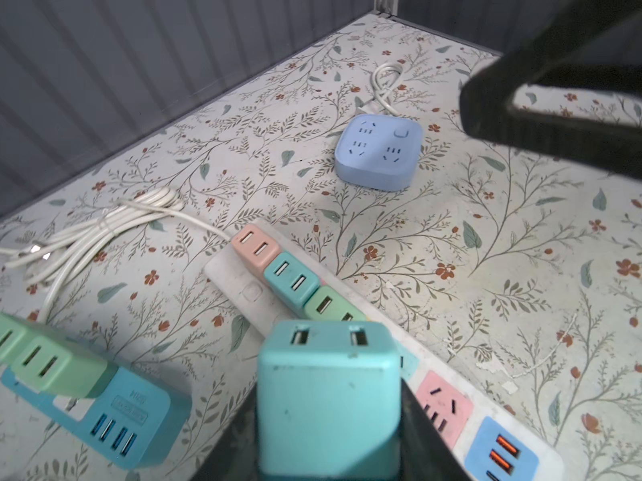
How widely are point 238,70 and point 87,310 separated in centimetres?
44.4

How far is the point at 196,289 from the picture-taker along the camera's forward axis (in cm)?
29.2

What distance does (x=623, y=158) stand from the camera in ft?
0.21

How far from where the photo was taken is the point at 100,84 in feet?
1.33

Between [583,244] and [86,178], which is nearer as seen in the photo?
[583,244]

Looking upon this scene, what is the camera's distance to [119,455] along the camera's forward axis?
7.72 inches

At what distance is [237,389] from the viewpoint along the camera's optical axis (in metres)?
0.24

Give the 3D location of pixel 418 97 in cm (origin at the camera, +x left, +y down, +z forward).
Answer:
(-15.1, -20.7, 41.4)

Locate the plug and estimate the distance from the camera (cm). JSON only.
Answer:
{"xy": [326, 400], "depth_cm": 7.2}

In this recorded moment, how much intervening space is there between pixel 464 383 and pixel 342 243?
0.16 meters

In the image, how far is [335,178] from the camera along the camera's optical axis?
13.71 inches

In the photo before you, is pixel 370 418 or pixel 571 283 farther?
pixel 571 283

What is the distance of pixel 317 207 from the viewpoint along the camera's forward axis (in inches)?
12.91

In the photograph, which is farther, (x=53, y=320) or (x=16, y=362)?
(x=53, y=320)

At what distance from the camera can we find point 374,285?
0.27 m

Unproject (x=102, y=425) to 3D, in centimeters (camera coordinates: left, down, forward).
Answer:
(16.4, 13.0, 20.8)

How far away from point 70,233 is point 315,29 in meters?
0.56

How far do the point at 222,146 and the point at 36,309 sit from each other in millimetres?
282
